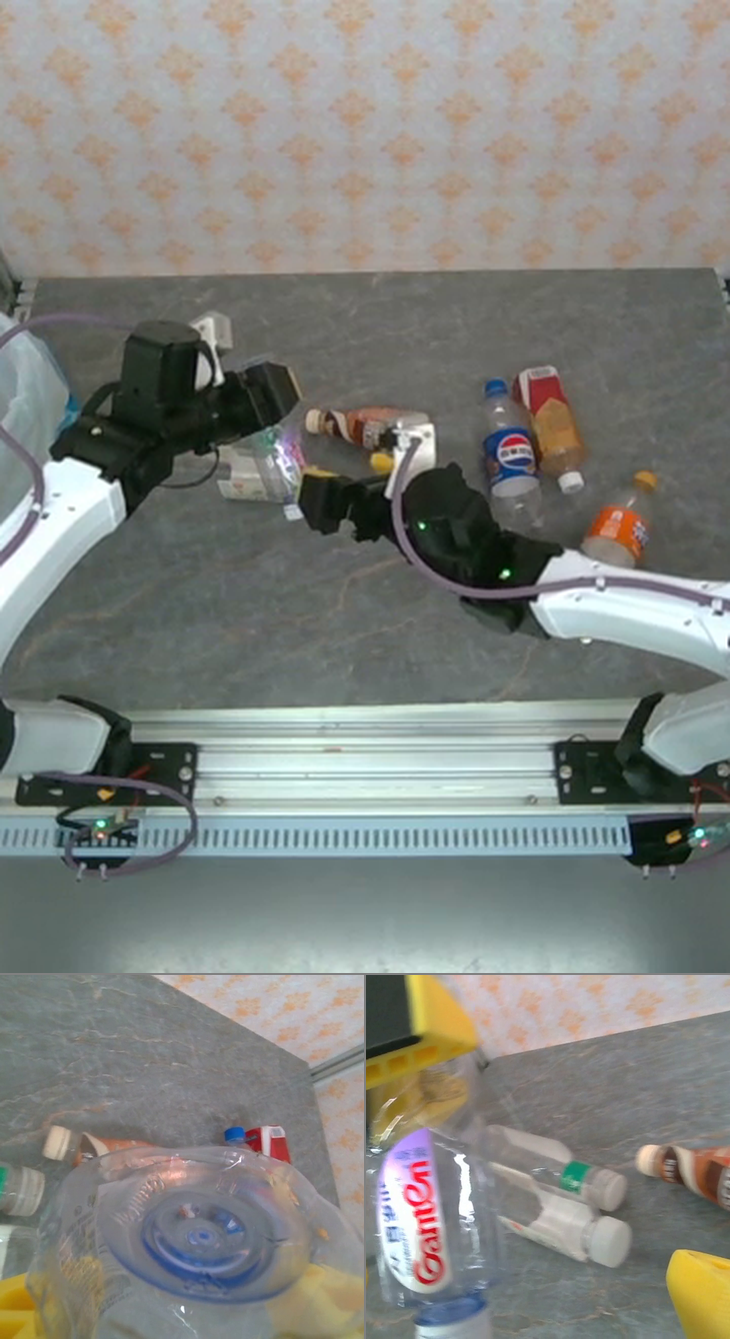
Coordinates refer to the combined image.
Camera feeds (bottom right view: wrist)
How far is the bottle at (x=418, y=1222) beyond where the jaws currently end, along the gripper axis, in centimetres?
Roughly 2.9 centimetres.
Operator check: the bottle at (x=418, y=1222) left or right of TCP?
Left.
